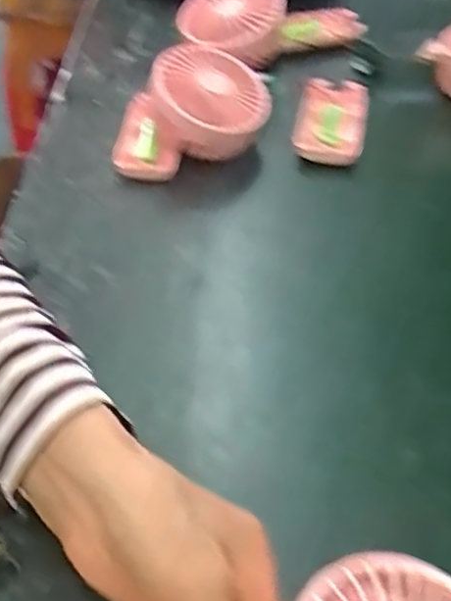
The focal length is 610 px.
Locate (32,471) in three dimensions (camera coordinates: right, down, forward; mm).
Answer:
(-85, 76, 260)

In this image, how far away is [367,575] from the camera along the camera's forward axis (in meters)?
0.256

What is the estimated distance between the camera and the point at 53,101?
53.0 cm

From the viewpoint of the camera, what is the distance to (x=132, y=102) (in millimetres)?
505

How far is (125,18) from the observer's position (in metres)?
0.617

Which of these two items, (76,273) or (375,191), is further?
(375,191)

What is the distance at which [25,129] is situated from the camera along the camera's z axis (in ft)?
3.994

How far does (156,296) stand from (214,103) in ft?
0.500

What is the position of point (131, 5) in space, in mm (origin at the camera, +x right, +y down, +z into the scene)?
(-99, -311, 631)

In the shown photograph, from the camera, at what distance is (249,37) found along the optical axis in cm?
51.9

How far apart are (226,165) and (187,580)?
1.112 ft

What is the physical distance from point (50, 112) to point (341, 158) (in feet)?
0.838

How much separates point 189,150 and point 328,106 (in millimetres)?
125

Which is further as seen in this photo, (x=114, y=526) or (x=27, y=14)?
(x=27, y=14)

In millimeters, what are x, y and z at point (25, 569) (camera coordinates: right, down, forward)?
(-101, 136, 296)

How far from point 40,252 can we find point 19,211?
5.7 cm

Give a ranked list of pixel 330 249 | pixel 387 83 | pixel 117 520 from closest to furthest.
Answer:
pixel 117 520
pixel 330 249
pixel 387 83

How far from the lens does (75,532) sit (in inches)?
9.67

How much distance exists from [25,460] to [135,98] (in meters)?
0.348

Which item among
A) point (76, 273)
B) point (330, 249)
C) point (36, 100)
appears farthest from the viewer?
point (36, 100)

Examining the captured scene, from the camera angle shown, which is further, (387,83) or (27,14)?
(27,14)

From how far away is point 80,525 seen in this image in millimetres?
243

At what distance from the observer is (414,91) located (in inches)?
21.68
